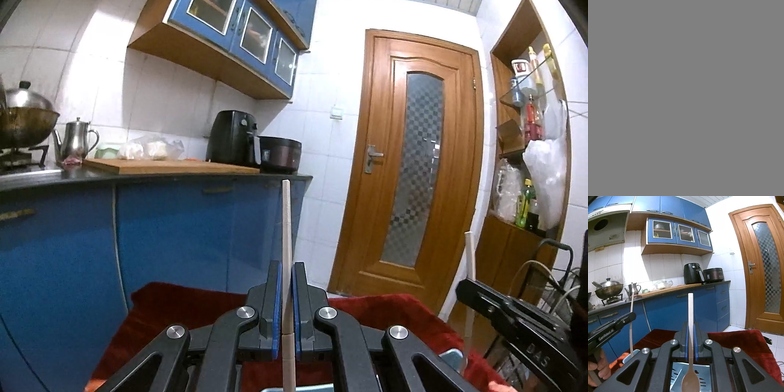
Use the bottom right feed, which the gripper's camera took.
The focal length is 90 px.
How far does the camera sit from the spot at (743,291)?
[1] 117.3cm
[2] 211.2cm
[1]
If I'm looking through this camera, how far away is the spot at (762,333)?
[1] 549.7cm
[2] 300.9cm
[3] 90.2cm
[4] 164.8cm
[3]
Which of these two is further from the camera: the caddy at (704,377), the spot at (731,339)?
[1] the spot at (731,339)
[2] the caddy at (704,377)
[1]
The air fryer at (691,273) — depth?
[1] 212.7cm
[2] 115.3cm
[2]
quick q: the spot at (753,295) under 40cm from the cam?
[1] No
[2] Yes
[1]
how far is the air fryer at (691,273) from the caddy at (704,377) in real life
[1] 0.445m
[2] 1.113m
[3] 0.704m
[2]
